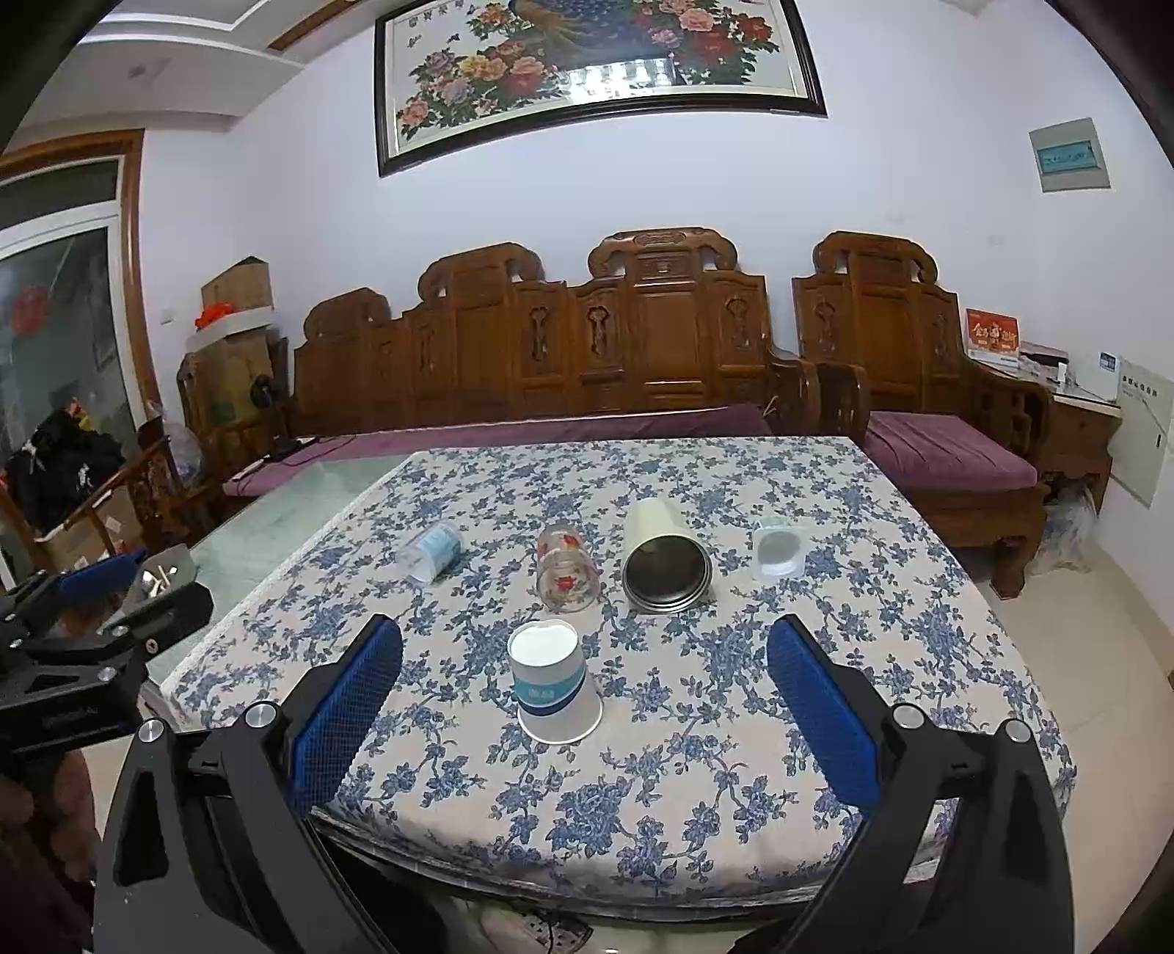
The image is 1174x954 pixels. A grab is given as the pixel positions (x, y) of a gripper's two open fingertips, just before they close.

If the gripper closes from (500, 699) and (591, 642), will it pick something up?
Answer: Yes

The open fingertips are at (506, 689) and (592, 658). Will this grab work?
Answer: Yes

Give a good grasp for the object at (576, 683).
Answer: [[502, 684], [599, 662]]

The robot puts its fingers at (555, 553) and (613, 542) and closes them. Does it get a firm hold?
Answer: No

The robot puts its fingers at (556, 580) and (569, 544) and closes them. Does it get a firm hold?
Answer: No

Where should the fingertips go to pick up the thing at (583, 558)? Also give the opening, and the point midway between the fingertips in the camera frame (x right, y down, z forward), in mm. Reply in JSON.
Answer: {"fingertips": [[532, 567], [594, 554]], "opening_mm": 71, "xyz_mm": [-23, 74, 502]}

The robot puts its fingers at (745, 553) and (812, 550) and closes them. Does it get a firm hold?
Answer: Yes

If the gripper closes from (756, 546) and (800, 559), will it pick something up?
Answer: No

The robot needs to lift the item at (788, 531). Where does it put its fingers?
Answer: [[744, 557], [813, 547]]

